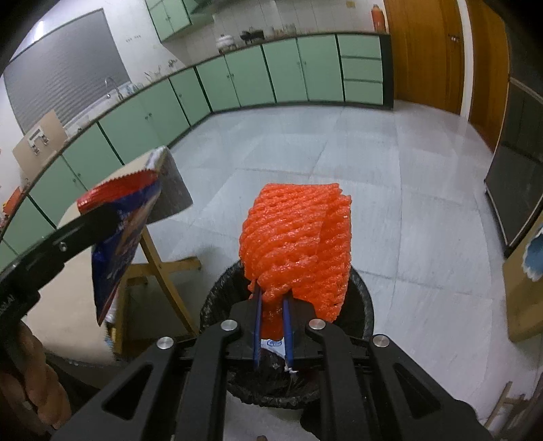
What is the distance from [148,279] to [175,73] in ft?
7.147

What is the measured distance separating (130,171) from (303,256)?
0.586m

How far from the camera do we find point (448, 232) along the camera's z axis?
26.50 inches

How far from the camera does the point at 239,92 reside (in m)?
1.961

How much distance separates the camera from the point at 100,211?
8.7 centimetres

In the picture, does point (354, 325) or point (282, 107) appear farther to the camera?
point (282, 107)

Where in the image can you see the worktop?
(71, 299)

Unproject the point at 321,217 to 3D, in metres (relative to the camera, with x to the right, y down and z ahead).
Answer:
(0.028, -0.008, 0.115)

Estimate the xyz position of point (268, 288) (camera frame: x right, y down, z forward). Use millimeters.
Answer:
(-1, 29, 105)

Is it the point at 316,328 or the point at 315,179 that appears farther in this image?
the point at 315,179

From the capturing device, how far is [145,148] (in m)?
1.672

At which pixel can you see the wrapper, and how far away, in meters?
[119, 244], 0.103 meters

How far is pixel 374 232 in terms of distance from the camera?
78.0 cm

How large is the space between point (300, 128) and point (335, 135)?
0.315 metres

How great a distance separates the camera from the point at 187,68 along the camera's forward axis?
172.9cm

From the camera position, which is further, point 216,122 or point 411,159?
point 216,122

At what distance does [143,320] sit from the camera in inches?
29.54

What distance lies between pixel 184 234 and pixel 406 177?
47.97 inches

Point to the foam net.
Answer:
(295, 244)

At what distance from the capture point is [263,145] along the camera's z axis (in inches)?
56.55
